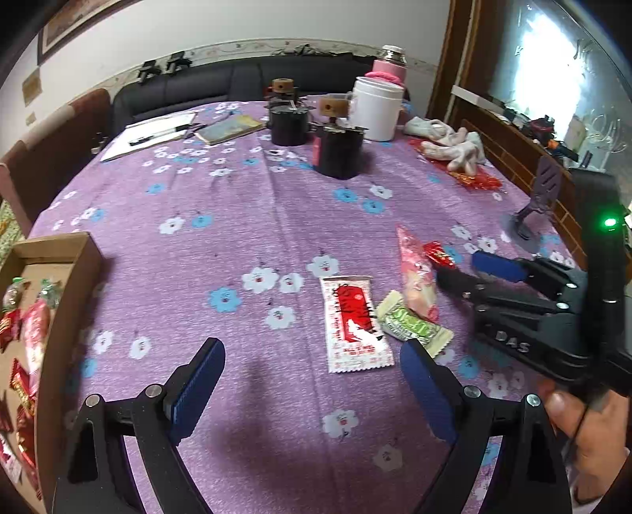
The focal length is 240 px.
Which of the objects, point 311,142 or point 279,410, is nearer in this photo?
point 279,410

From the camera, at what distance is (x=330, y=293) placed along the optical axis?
0.164 m

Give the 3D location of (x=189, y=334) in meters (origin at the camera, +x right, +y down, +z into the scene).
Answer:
(-0.083, 0.042, 0.144)

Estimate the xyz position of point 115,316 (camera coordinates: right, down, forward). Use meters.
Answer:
(-0.154, 0.035, 0.142)

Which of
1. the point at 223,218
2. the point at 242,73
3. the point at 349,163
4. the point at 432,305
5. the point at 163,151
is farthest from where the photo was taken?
the point at 242,73

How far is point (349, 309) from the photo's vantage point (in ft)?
0.505

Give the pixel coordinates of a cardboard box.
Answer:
(59, 253)

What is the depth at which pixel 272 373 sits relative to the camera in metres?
0.136

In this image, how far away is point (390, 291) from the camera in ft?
0.590

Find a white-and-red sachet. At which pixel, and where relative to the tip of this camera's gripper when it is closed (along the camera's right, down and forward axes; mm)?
(354, 322), offset (26, -3, 17)

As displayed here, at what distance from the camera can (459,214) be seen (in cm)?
24.6

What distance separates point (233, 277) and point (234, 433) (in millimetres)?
110

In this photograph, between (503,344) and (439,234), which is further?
(439,234)

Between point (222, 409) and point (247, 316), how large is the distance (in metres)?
0.064

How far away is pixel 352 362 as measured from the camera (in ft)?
0.439

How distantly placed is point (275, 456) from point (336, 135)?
0.920 feet

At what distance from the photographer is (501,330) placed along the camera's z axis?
9.9cm

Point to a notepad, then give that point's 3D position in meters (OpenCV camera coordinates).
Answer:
(140, 149), at (-0.317, -0.227, 0.319)

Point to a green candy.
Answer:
(411, 326)

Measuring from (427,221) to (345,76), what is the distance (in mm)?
1342

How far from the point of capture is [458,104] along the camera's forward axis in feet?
3.024

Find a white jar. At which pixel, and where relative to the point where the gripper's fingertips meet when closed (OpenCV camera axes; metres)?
(377, 115), offset (0.106, -0.288, 0.191)
